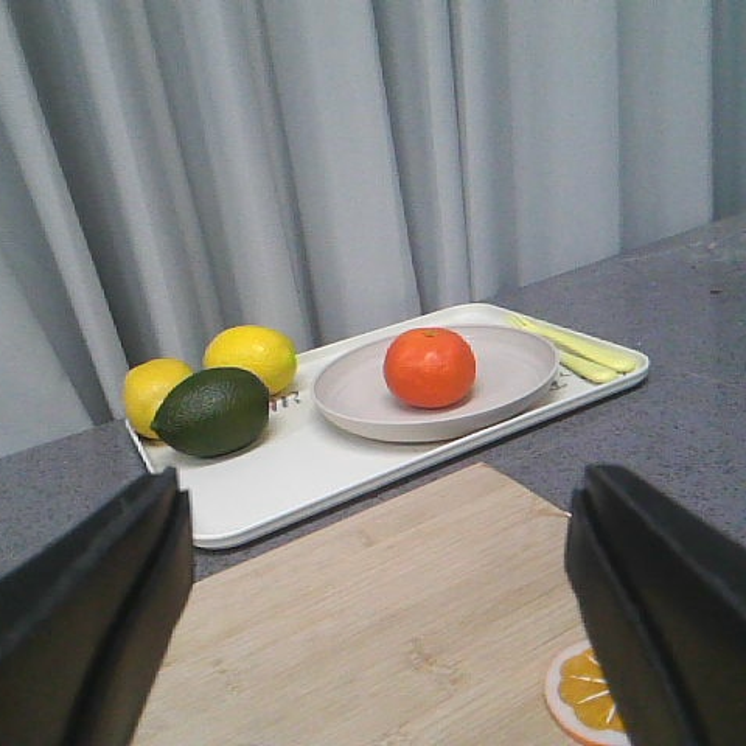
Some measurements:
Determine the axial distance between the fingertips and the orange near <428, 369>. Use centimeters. The along-axis distance from the fingertips to the orange near <428, 369> works out to 42 cm.
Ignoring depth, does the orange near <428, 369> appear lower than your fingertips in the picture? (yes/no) No.
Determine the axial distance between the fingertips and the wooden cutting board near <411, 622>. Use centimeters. The along-axis distance from the fingertips to the wooden cutting board near <411, 622> works out to 19 cm.
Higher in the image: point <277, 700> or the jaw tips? In the image, the jaw tips appear higher than point <277, 700>.
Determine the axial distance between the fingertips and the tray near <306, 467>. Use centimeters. The along-axis distance from the fingertips to the tray near <306, 467> works out to 38 cm.
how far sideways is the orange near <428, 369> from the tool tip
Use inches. The lateral move that lines the hand up with the orange near <428, 369> is 2 in to the right.
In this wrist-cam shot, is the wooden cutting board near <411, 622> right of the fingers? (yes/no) yes
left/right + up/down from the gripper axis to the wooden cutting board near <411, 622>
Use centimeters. To line the gripper up with the wooden cutting board near <411, 622> in its own frame, it should move 2 cm to the right and 17 cm down.
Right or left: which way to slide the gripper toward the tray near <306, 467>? For alignment with the tray near <306, 467>, the direction of travel is left.
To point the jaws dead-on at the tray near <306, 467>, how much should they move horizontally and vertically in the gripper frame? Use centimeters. The alignment correction needed for the tray near <306, 467> in the gripper frame is 4 cm to the left and 20 cm down.
